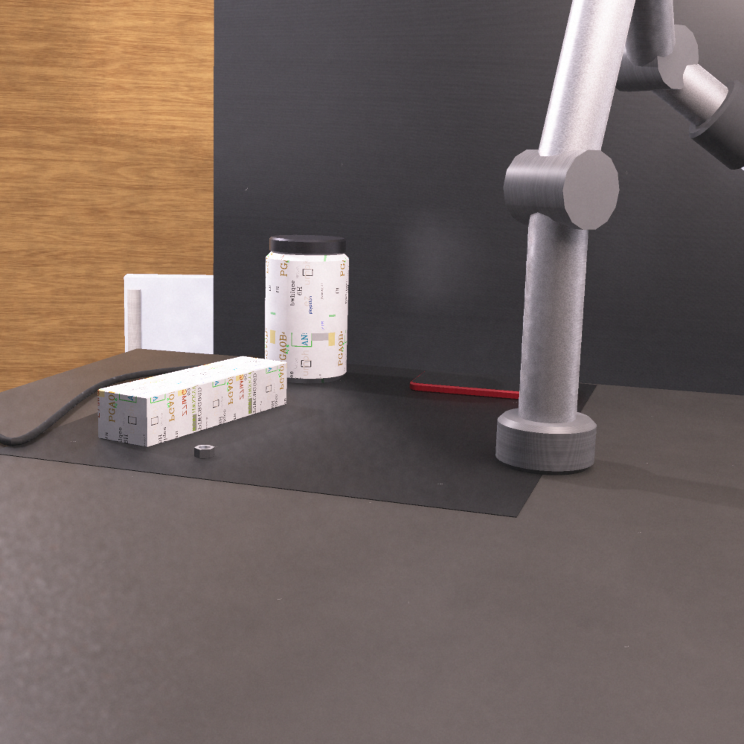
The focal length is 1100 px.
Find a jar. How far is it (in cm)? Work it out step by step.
Position in the image: (307, 306)
Edges: (305, 382), (307, 235)
Apparent size = √((307 − 305)² + (382 − 235)²) = 147 px
Actual size ≈ 14.2 cm
Distance from the camera = focal length × actual size ÷ apparent size = 1100 × 14.2 ÷ 147 = 106.3 cm
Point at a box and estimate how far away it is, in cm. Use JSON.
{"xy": [190, 400], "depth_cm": 85.5}
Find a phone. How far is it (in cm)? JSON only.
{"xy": [467, 385], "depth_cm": 104.7}
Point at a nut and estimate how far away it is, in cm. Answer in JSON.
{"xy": [204, 451], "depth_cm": 79.1}
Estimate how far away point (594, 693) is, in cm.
45.4
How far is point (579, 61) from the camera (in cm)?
74.7
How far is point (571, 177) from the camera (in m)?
0.73
